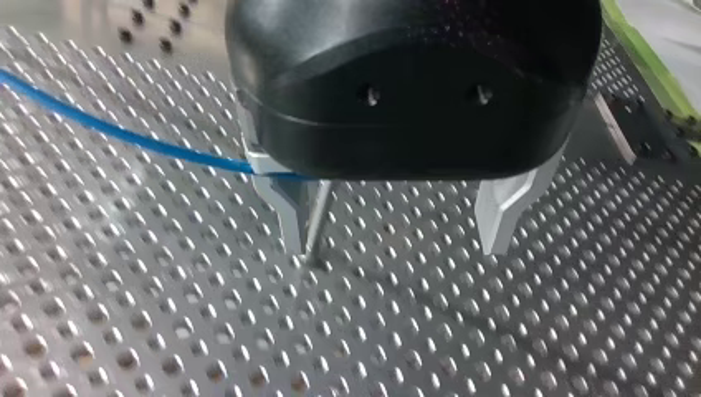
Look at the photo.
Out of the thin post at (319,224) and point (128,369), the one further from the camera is the thin post at (319,224).
